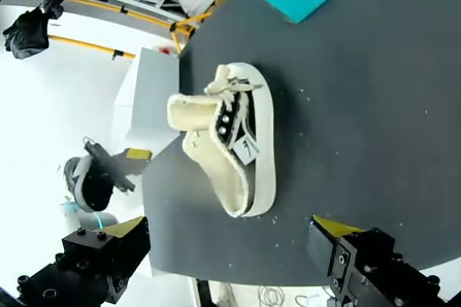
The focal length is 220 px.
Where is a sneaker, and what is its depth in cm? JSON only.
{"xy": [231, 142], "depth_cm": 29.5}
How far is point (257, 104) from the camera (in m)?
0.307
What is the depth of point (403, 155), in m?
0.177
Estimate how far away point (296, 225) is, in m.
0.273
